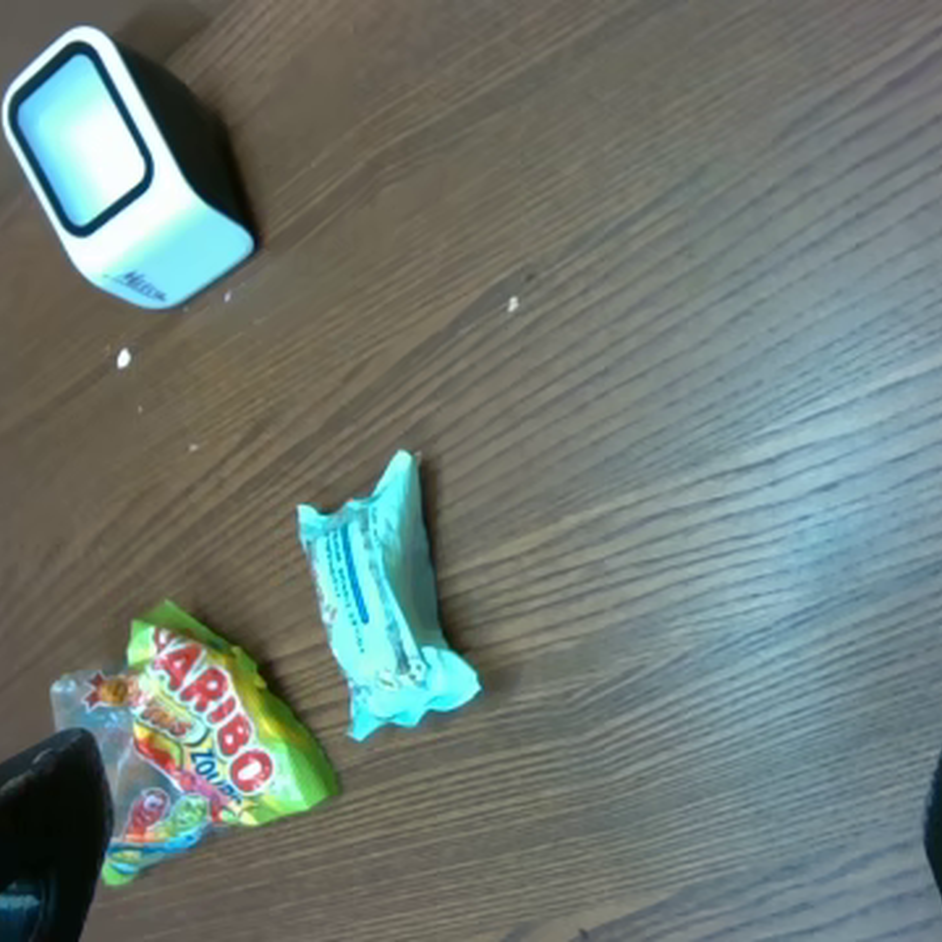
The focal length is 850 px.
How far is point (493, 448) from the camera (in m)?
0.408
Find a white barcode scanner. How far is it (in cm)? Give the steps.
Position in the image: (116, 139)
Opposite edges: (46, 208), (215, 119)
Size in the image = √((215 − 46)² + (208 − 119)²) = 191 px
Real size ≈ 10.8 cm
Depth = focal length × real size / size in the image = 850 × 10.8 / 191 = 48.1 cm
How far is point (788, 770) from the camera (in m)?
0.336
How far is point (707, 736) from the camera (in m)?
0.352
